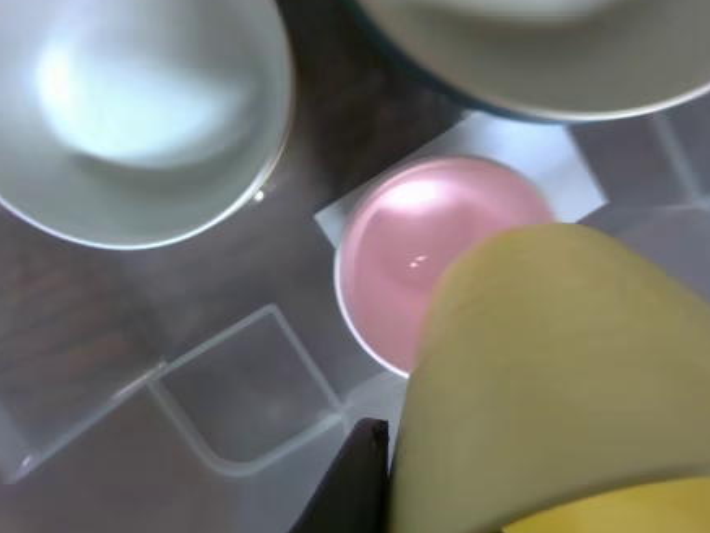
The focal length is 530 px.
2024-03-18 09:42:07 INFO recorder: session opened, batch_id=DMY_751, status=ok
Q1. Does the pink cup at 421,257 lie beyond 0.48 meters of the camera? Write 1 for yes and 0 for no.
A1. 0

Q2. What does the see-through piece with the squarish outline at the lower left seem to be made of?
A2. It looks like clear plastic.

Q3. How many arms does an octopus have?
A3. An octopus has eight arms.

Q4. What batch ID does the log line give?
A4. DMY_751

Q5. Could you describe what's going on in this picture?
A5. Looking down from above, there are two large pale round containers at the top and a smaller pink one near the middle, on a dark surface with clear, pale-edged pieces lying around. A rounded yellowish-tan gripper finger reaches in from the lower right and covers part of the pink one. The picture is a bit blurry.

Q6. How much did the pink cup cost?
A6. I can't tell the pink cup's price from the photo.

